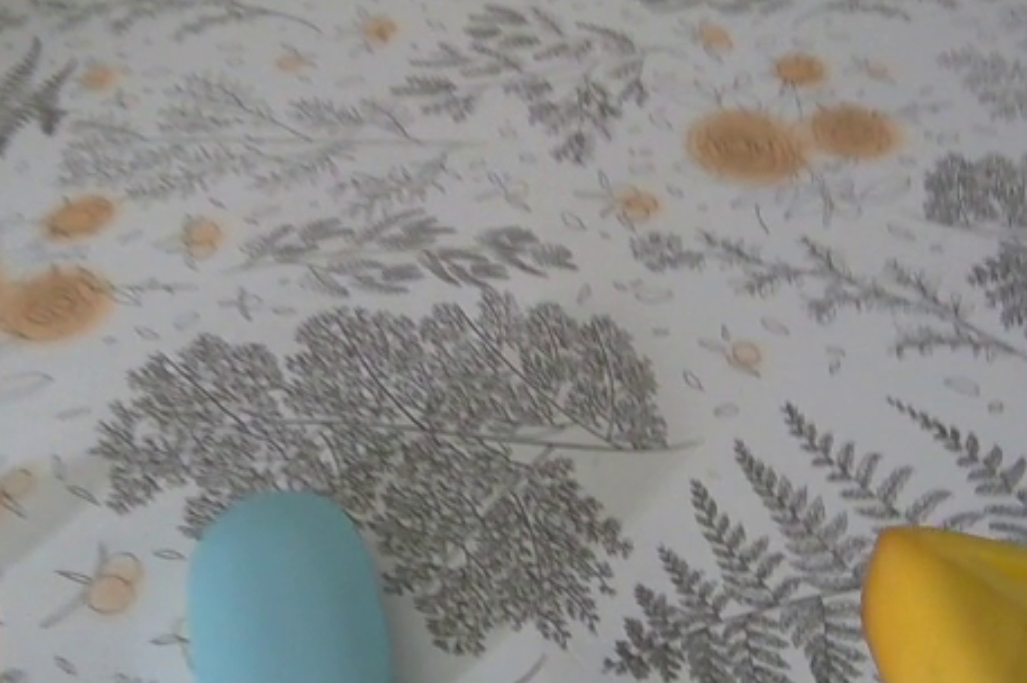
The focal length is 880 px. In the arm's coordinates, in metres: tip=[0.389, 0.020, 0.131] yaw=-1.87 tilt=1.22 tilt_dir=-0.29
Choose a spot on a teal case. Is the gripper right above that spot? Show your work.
Teal case: pixel (284, 587)
Going straight down, the gripper lands: below the image
Offset right in the image: about -0.032 m
Offset up in the image: about 0.040 m
Image right, in the arm's axes = (cos(yaw), sin(yaw)) = (cos(-1.87), sin(-1.87)) = (-0.295, -0.956)
Image up, in the arm's axes = (-sin(yaw), cos(yaw)) = (0.956, -0.295)
Move = offset right * image right + offset up * image up = -0.032 * (-0.295, -0.956) + 0.040 * (0.956, -0.295) = (0.048, 0.019) m
Target = tip + move = (0.389, 0.020) + (0.048, 0.019) = (0.437, 0.039) m
Length of the move = sqrt(0.048^2 + 0.019^2) = 0.052 m
Lined up (within 0.02 m)? 0.052 >= 0.02, so no
